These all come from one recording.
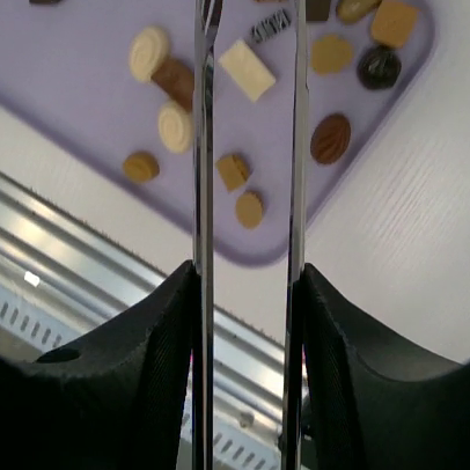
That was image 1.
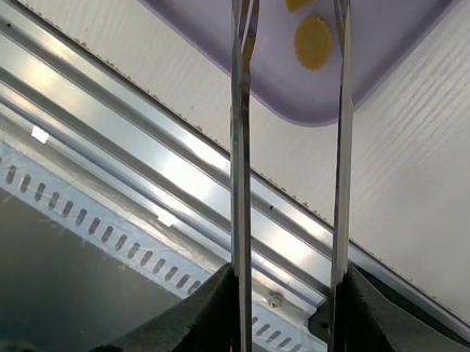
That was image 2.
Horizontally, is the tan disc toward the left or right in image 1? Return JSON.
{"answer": "left"}
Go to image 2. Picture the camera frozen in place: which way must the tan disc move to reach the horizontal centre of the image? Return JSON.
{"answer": "left"}
